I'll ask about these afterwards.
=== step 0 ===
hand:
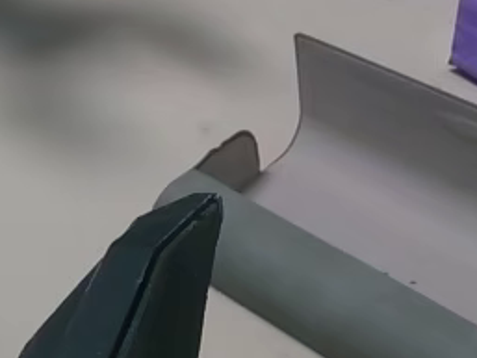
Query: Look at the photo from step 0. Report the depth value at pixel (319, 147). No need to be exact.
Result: about 30 cm
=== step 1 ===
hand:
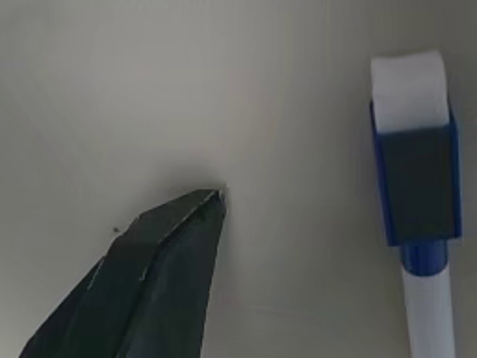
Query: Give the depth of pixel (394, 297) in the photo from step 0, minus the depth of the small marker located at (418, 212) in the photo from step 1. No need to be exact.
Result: 9 cm
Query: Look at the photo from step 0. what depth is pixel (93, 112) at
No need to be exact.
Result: about 33 cm
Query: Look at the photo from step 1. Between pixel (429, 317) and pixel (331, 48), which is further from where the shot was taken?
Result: pixel (429, 317)
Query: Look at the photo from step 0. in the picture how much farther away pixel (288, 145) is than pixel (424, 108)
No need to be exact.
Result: about 5 cm
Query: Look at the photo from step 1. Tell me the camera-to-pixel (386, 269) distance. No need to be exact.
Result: about 13 cm
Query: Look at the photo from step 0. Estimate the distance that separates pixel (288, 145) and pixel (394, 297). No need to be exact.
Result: about 12 cm
